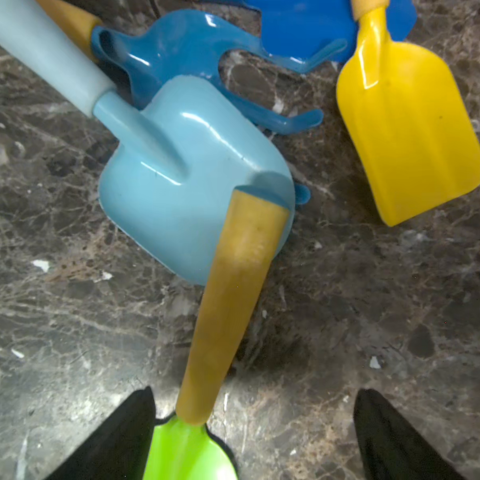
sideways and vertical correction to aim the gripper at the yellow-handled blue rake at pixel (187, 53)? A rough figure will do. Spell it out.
three centimetres left; eleven centimetres up
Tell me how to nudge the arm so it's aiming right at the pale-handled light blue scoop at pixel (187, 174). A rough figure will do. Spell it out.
three centimetres left; six centimetres up
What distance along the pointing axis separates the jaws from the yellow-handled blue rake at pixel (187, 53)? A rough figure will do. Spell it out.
ten centimetres
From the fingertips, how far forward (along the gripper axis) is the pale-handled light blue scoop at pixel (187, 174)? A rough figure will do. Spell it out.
seven centimetres
